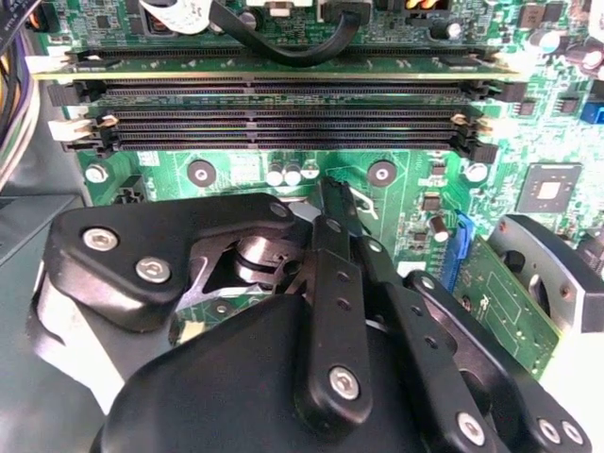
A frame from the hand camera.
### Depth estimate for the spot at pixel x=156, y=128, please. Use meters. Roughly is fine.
Approx. 0.14 meters.

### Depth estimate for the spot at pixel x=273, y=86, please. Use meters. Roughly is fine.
Approx. 0.13 meters.

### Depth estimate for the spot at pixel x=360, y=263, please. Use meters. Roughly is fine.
Approx. 0.12 meters.

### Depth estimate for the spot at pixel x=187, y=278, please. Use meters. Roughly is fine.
Approx. 0.08 meters.

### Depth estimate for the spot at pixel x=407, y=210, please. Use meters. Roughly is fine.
Approx. 0.17 meters.

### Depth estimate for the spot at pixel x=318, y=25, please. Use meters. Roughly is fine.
Approx. 0.13 meters.

